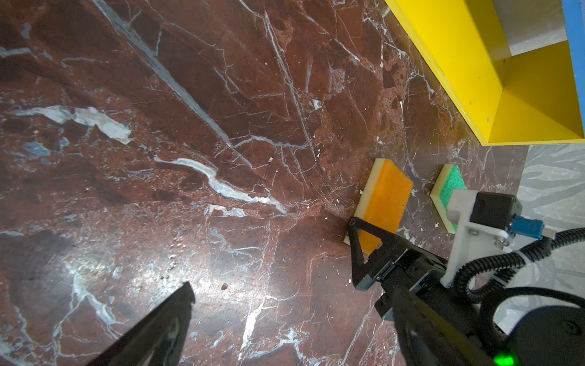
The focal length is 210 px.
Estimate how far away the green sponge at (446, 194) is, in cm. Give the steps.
Real span ≈ 9.6 cm
Edge pixels: (441, 219), (454, 165)
Span in the image = sqrt((454 - 441)^2 + (219 - 165)^2) = 56 px
Distance = focal length * real span / span in the image = 210 * 9.6 / 56 = 36.0 cm
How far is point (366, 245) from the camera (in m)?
0.255
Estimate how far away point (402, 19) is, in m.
0.276
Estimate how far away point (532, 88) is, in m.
0.407
